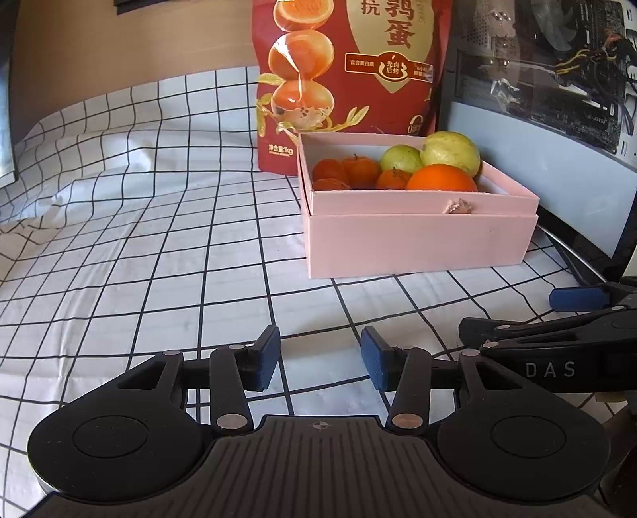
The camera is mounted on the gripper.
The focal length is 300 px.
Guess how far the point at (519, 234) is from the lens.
It's 21.3 centimetres away.
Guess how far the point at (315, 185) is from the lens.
It's 25.9 centimetres away.
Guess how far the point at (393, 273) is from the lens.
It's 22.2 centimetres away.
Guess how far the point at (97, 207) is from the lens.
It's 32.6 centimetres away.
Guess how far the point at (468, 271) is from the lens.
It's 22.6 centimetres away.
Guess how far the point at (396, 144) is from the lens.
It's 35.1 centimetres away.
